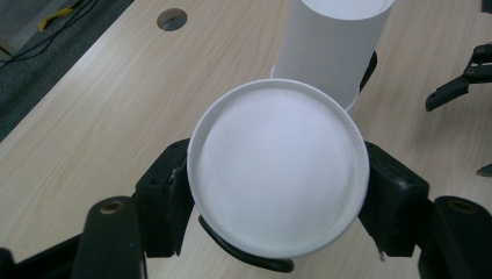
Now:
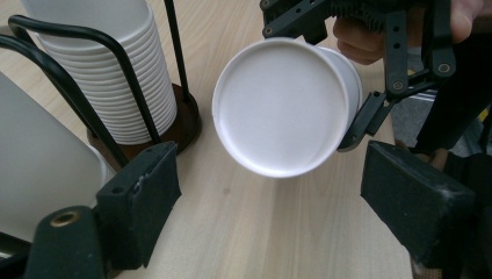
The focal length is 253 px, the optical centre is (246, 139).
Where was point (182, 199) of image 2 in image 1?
[332, 210]
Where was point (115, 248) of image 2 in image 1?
on the gripper
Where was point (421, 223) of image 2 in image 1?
on the gripper
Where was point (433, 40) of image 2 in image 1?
moved
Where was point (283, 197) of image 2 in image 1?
hidden
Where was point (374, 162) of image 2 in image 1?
on the gripper
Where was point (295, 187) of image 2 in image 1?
hidden
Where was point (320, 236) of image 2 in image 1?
hidden
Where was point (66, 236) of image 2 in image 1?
on the gripper
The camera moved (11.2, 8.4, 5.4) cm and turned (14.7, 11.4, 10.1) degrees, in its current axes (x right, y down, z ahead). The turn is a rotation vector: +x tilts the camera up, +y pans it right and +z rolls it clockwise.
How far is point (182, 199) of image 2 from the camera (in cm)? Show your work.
Match in image 1: (332, 210)
Lens distortion: small
Corrected for the turn = (332, 210) rotated by (-14.7, -11.4, -10.1) degrees = (302, 267)
Parallax in x = 302 - 182 = 120 px
Pixels from centre = 302 - 246 = 56 px
Depth = (focal length * move right - pixels from centre * move ahead) / parallax = (253 * 11.2 - 56 * 5.4) / 120 = (2833.6 - 302.4) / 120 = 2531.2 / 120 = 21.1 cm
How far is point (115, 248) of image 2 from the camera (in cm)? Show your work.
Match in image 1: it moves with the camera, so can't triangulate
Depth ~ 6.7 cm
